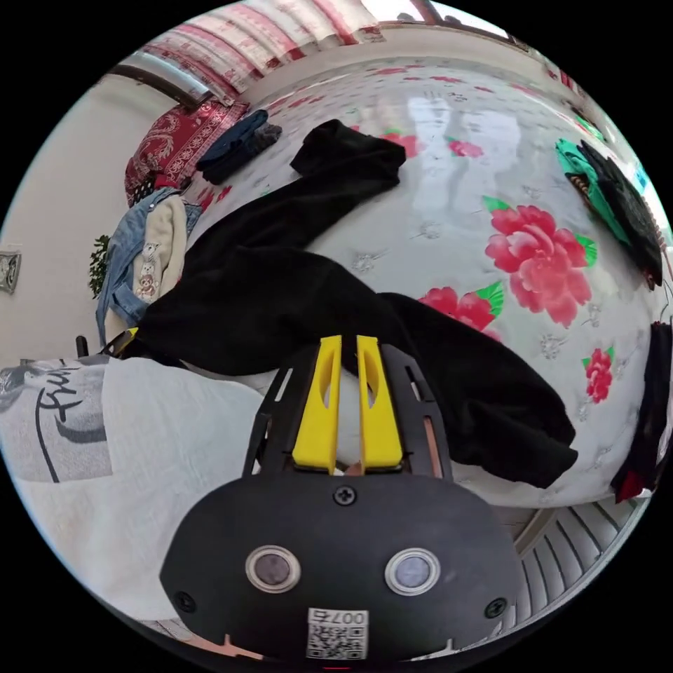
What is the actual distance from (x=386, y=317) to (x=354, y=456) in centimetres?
19.9

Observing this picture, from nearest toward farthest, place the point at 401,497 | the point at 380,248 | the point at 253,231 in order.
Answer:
the point at 401,497
the point at 380,248
the point at 253,231

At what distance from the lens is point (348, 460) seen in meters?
0.256

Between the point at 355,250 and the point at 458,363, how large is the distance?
22.8 cm

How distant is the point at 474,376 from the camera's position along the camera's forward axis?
0.206 m

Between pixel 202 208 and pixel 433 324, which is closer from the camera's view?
pixel 433 324

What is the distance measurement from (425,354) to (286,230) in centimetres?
33.6

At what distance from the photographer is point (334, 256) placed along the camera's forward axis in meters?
0.310

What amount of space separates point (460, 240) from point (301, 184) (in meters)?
0.353

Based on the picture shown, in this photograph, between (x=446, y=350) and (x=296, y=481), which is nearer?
(x=296, y=481)

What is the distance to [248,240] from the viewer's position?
37.6 centimetres

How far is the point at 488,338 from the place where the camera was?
20.3 cm

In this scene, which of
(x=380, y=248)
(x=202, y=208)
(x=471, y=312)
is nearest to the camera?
(x=471, y=312)

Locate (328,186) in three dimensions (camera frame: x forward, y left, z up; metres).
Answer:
(0.333, 0.022, 0.328)

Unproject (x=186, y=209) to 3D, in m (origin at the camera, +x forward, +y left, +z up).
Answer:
(0.587, 0.675, 0.593)

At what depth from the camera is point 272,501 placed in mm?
42

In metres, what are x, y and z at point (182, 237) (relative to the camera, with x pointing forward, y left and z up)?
(0.571, 0.627, 0.426)

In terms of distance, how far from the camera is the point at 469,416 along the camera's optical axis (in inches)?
7.87

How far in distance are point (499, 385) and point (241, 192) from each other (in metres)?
0.807

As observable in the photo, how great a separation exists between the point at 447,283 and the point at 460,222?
113 mm

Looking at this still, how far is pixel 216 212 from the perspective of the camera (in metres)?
0.533

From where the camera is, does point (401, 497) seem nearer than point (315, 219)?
Yes

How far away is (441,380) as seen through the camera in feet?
0.724
